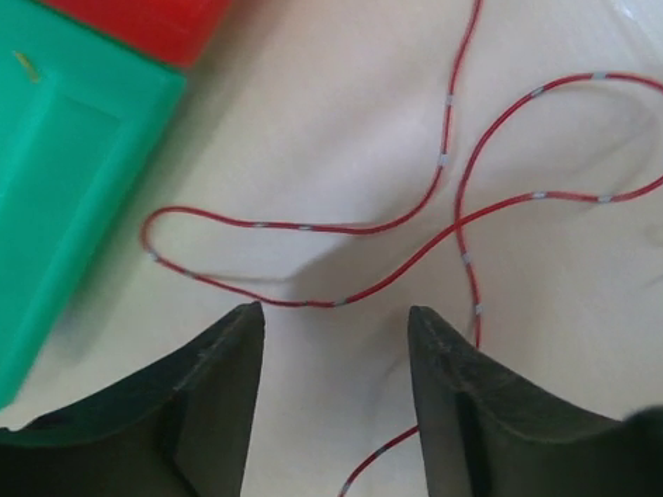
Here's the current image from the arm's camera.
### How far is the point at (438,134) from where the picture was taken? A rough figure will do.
roughly 15 centimetres

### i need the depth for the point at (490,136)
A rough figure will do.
roughly 14 centimetres

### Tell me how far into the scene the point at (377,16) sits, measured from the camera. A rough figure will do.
roughly 15 centimetres

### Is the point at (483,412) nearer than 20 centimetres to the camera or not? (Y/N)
Y

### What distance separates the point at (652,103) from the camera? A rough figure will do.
roughly 13 centimetres

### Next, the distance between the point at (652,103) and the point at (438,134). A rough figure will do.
roughly 5 centimetres

